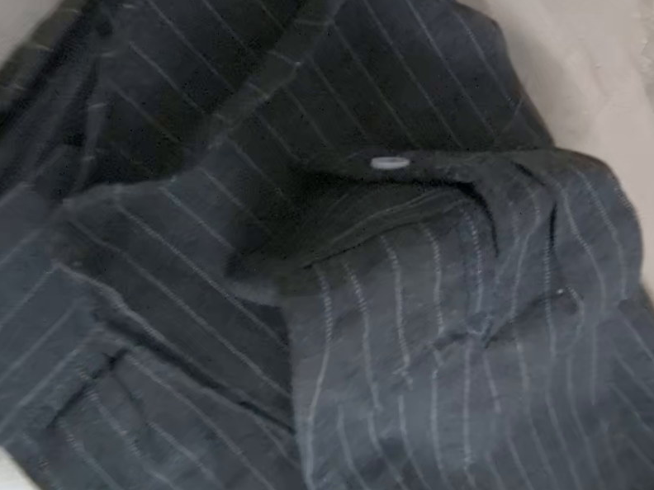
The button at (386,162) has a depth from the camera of 6.5 inches.
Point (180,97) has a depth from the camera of 6.6 inches.
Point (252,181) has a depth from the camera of 7.1 inches.
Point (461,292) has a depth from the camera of 6.1 inches.
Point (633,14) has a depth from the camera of 9.7 inches.
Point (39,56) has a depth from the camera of 6.1 inches.
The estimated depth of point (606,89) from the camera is 9.7 inches.
